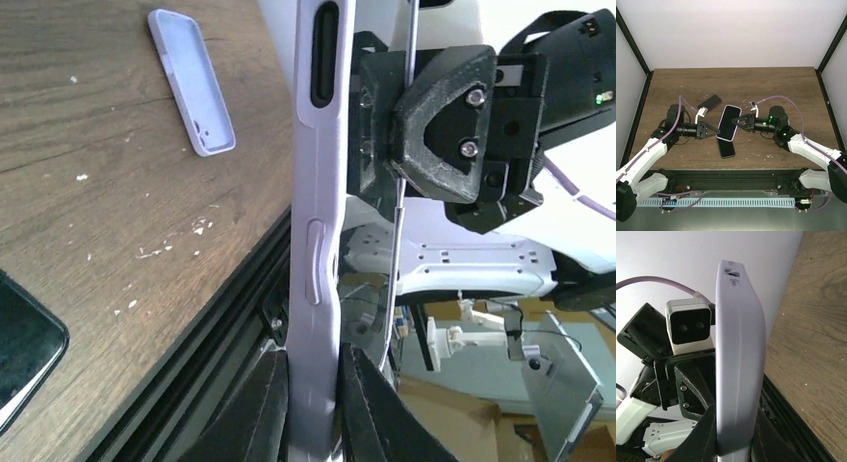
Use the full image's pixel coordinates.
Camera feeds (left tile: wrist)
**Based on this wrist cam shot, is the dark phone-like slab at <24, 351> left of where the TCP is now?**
Yes.

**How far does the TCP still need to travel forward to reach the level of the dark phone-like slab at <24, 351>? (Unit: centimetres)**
9.6 centimetres.

